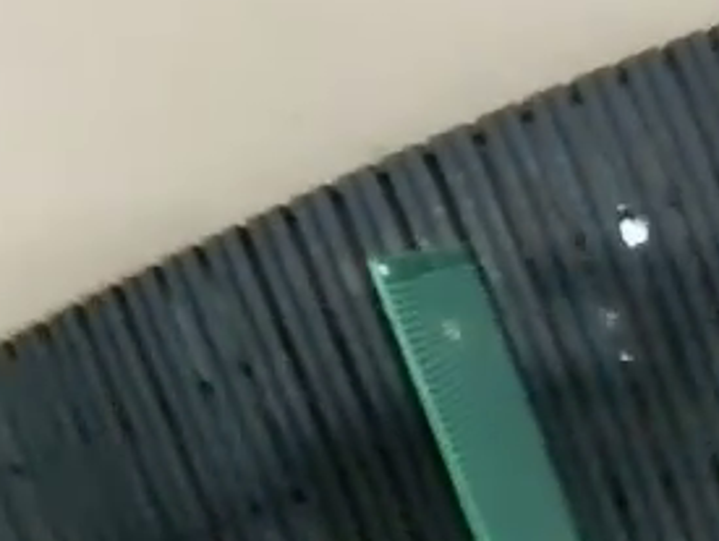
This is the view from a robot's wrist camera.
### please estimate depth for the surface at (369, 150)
312 millimeters

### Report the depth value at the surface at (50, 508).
309 millimeters

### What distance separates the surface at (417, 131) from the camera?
309 millimeters

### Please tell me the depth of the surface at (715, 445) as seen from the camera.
270 millimeters

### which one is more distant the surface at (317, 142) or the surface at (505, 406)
the surface at (317, 142)

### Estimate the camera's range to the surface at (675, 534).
272 millimeters

